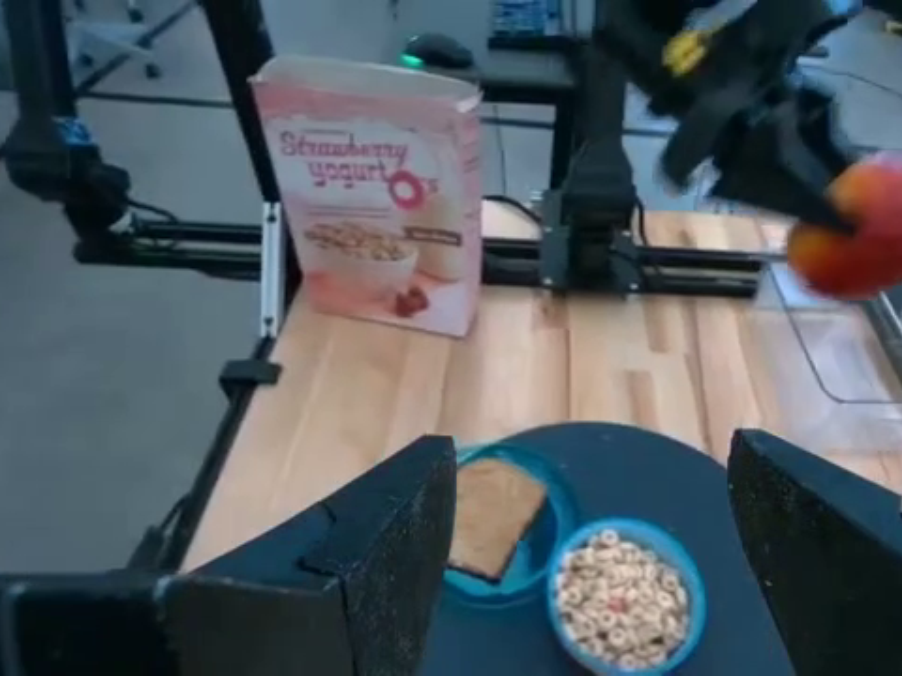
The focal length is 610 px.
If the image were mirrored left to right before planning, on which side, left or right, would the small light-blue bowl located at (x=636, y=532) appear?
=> left
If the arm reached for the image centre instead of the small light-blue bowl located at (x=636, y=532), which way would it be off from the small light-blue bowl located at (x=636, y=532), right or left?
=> left
